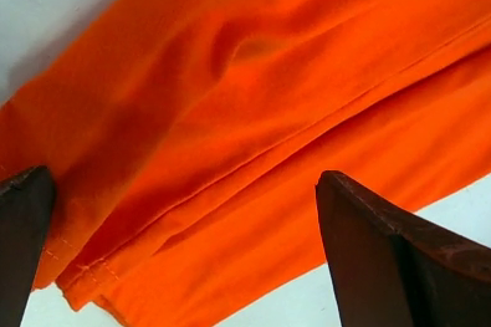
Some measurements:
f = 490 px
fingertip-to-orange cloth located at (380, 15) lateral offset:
Right 6.6 centimeters.
